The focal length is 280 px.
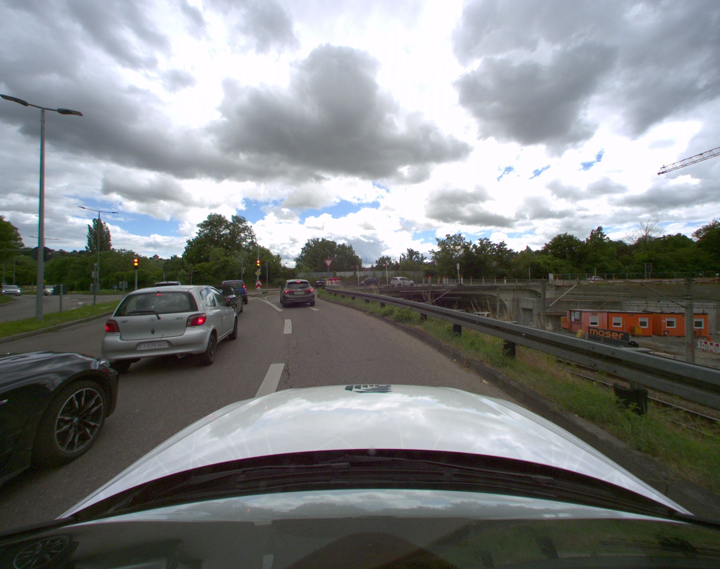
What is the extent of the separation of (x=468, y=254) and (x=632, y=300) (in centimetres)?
2660

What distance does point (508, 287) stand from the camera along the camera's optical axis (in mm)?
42781

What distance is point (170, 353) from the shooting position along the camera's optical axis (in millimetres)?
4964

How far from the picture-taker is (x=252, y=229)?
55.4 meters

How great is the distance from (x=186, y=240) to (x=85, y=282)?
125ft

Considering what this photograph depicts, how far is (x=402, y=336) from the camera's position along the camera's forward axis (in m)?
7.44

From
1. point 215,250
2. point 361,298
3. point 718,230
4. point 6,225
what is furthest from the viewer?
point 718,230

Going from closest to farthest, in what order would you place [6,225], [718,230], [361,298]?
[361,298], [6,225], [718,230]

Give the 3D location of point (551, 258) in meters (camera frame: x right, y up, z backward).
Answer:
(42.19, 5.73, -61.53)

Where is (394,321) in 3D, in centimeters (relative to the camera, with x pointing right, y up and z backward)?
(111, -118, -924)

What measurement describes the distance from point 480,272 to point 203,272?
52.3 m

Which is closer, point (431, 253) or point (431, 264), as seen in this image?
point (431, 253)

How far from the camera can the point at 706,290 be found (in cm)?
4033

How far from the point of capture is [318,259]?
232 feet

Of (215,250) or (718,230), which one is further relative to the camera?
(718,230)

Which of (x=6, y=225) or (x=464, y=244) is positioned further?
(x=464, y=244)

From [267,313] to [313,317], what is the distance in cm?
286

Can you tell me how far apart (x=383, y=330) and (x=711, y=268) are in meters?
81.2

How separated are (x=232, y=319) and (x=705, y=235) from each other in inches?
3431

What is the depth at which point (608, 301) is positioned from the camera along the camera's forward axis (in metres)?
38.7

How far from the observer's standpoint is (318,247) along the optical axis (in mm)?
76729

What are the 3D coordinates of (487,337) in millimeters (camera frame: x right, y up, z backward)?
(2973, -1232, -6613)

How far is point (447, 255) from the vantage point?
5819 cm
